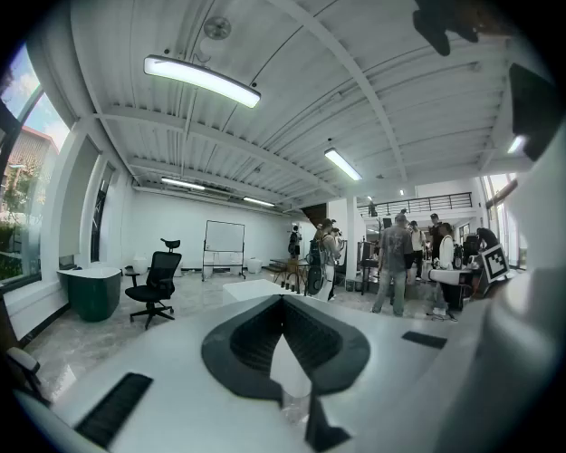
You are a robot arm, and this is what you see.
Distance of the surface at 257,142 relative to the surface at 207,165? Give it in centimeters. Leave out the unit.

152

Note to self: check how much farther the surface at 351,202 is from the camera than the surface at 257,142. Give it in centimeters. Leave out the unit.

153

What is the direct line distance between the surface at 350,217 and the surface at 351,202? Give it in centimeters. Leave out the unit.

46

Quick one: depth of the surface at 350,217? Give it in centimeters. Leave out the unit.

372

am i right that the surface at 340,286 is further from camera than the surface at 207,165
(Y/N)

Y

